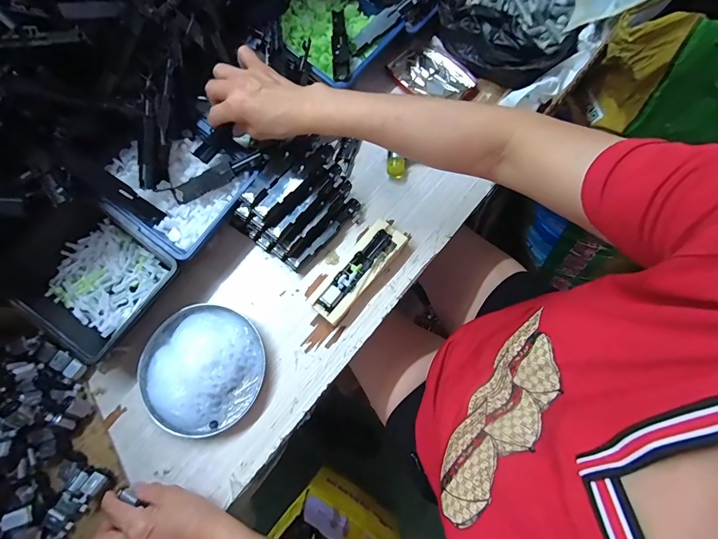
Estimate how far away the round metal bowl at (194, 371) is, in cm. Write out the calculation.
Edges: (201, 303), (201, 439)
Real size ≈ 15.9 cm
Size in pixels = 439 - 303 = 136 px
Focal length ≈ 370 px
Depth = focal length · real size / size in pixels = 370 · 15.9 / 136 = 43.3 cm
